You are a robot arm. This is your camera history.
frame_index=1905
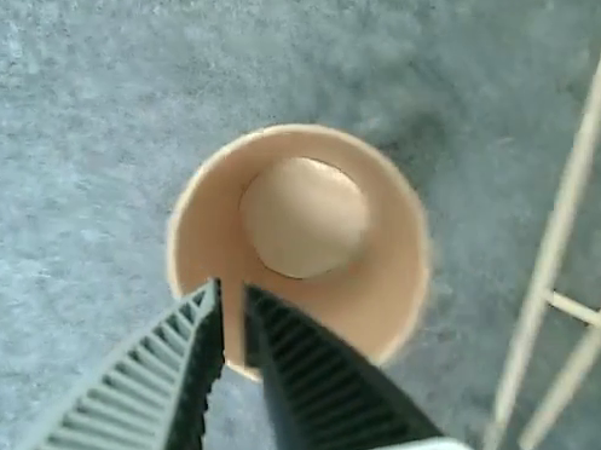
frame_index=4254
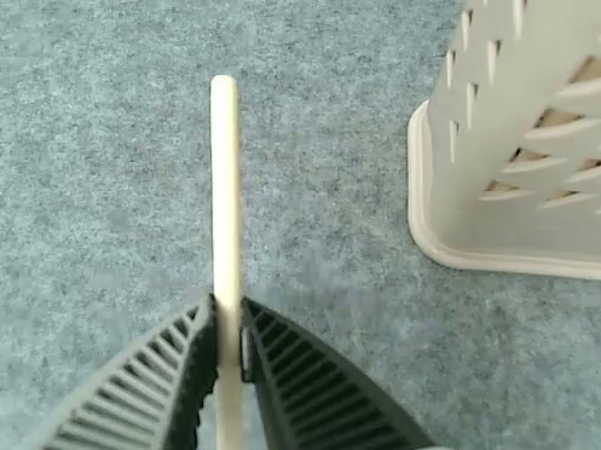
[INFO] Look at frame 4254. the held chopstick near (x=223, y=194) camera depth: 0.121 m
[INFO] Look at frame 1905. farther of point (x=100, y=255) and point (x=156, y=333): point (x=100, y=255)
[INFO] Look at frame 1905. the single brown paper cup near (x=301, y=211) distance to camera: 0.228 m
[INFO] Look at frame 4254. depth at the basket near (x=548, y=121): 0.122 m
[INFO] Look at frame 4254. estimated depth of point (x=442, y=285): 0.190 m
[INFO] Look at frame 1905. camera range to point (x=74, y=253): 0.245 m
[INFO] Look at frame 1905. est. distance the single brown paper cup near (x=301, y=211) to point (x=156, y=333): 0.126 m
